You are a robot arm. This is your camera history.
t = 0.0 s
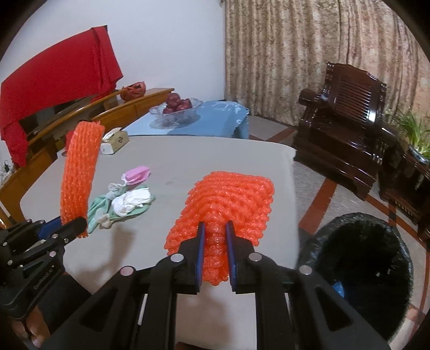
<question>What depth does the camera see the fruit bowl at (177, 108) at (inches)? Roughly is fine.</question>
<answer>28</answer>
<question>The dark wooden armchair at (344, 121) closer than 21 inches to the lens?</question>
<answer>Nope</answer>
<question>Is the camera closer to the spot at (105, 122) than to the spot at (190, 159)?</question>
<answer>Nope</answer>
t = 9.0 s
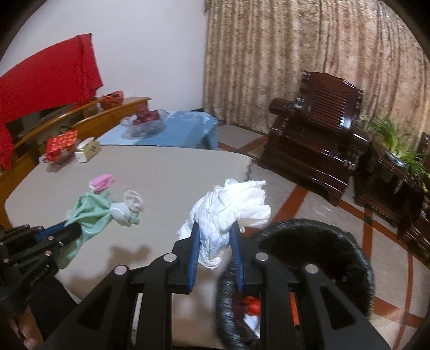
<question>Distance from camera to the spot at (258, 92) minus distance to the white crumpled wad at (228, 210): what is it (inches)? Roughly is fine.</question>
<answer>71</answer>
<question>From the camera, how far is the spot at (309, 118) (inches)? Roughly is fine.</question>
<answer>55</answer>
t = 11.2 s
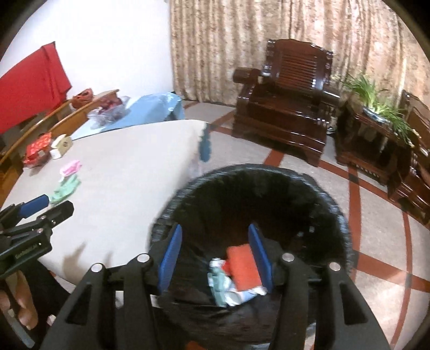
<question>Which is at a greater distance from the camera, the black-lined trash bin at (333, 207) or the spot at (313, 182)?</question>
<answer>spot at (313, 182)</answer>
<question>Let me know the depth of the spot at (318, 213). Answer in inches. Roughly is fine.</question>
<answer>10</answer>
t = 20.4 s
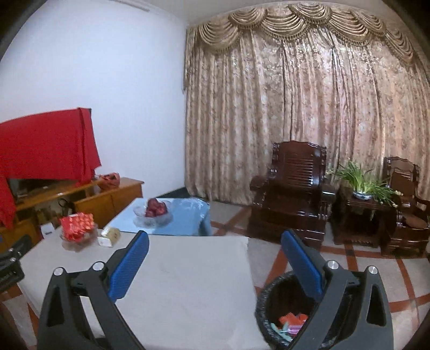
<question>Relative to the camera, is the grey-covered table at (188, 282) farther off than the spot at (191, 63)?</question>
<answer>Nope</answer>
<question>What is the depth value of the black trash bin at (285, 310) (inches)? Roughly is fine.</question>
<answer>19</answer>
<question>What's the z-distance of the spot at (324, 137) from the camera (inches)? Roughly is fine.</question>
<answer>67</answer>
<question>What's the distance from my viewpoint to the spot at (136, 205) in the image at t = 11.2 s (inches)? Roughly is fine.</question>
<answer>13</answer>
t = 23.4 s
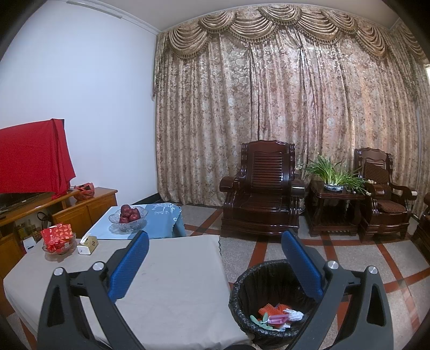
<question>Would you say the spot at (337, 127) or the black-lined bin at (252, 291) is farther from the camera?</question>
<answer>spot at (337, 127)</answer>
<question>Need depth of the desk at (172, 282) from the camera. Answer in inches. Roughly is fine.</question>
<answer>21</answer>
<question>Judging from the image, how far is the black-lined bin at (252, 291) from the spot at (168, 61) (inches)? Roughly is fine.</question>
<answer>133</answer>
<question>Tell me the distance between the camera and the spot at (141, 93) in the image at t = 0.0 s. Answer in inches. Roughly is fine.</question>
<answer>49</answer>
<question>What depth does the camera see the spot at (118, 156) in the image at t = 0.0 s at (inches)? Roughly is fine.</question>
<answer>23</answer>
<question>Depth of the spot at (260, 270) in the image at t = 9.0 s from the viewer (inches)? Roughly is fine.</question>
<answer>3</answer>
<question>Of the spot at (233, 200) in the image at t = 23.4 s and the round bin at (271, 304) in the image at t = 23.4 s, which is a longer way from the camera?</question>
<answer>spot at (233, 200) in the image at t = 23.4 s</answer>
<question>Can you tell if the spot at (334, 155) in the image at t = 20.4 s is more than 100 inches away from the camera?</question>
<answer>Nope</answer>
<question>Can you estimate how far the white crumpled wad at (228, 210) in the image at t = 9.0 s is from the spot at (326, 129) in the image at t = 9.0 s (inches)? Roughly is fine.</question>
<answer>69</answer>
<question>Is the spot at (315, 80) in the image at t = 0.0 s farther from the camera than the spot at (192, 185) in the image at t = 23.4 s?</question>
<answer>Nope</answer>
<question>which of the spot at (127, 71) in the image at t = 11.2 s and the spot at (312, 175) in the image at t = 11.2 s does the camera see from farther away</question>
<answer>spot at (127, 71) in the image at t = 11.2 s</answer>
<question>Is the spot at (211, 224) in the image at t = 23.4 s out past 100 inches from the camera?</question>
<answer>Nope</answer>
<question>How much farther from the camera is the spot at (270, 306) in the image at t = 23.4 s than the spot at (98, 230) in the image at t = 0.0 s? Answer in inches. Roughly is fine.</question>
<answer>9</answer>
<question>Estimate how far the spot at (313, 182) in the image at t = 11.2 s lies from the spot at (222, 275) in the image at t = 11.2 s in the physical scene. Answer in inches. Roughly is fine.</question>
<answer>12</answer>
